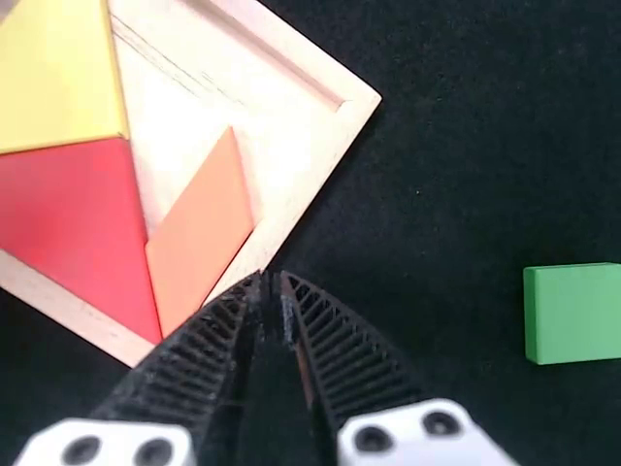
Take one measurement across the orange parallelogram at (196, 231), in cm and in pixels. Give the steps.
True span ~ 2.7 cm
Edges: (169, 212), (233, 257)
Span in the image = sqrt((233 - 169)**2 + (257 - 212)**2) = 78 px
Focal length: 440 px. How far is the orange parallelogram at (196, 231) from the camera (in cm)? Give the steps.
Depth = focal length * true span / span in the image = 440 * 2.7 / 78 = 15.2 cm
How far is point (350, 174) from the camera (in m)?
0.163
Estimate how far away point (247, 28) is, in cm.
15.7
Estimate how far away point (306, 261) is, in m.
0.160
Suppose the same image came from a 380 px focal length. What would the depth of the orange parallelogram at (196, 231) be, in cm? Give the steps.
Depth = focal length * true span / span in the image = 380 * 2.7 / 78 = 13.2 cm
